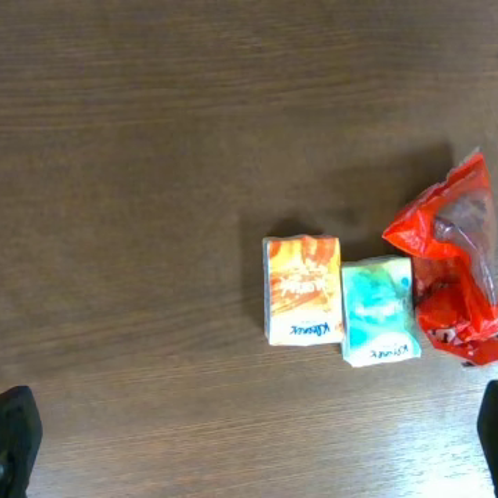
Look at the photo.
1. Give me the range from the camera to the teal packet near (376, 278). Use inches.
12.5 inches
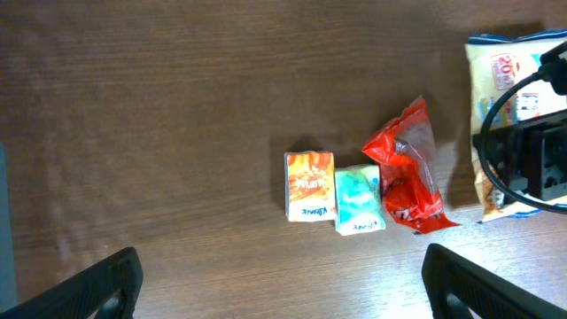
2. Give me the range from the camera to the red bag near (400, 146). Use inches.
12.1 inches
